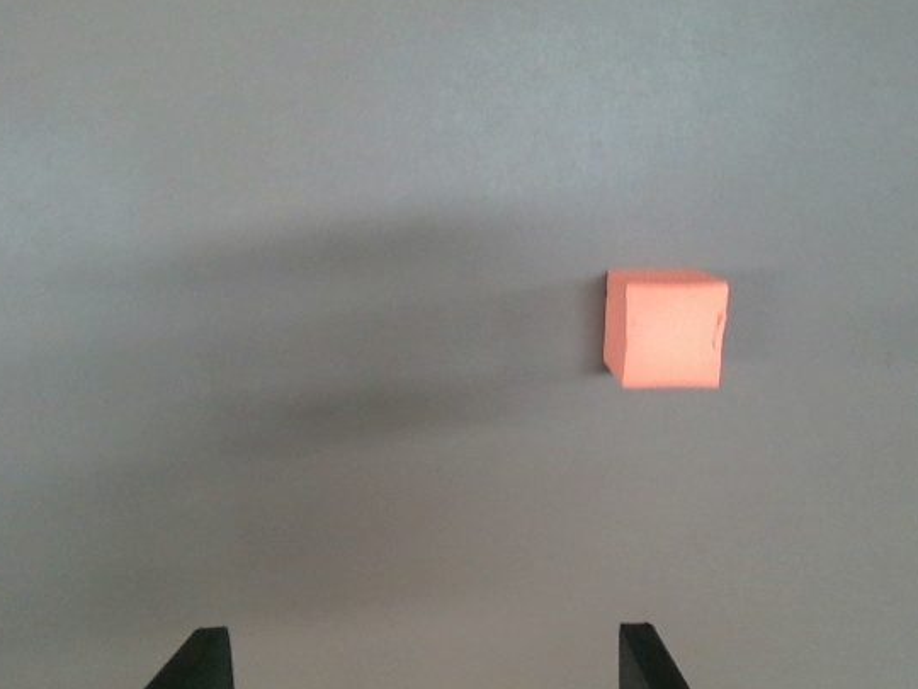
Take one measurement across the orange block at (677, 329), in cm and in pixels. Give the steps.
True size ~ 7.3 cm
Opposite edges: (605, 326), (724, 331)
Size in pixels = sqrt((724 - 605)**2 + (331 - 326)**2) = 119 px
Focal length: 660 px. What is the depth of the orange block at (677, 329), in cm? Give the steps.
Depth = focal length * true size / size in pixels = 660 * 7.3 / 119 = 40.5 cm
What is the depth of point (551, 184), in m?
0.418
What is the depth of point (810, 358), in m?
0.449
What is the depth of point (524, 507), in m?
0.489
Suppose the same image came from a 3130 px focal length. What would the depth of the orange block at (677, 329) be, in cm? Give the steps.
Depth = focal length * true size / size in pixels = 3130 * 7.3 / 119 = 192.0 cm
